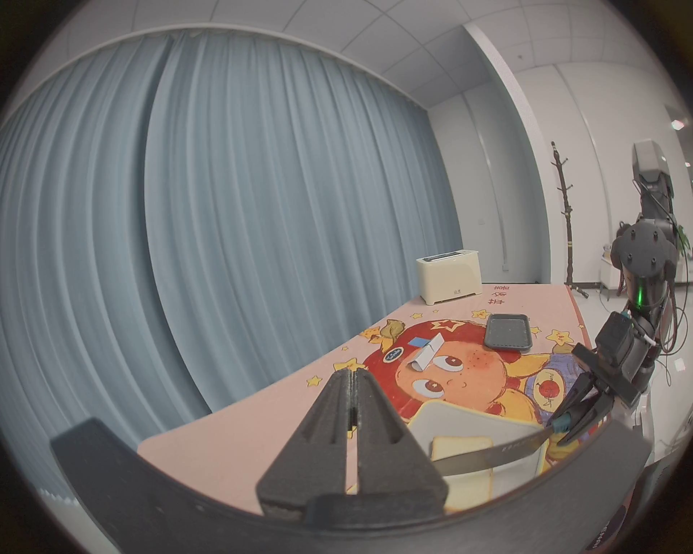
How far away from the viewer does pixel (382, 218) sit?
About 1382 millimetres
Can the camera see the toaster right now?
Yes
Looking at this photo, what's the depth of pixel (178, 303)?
About 601 millimetres
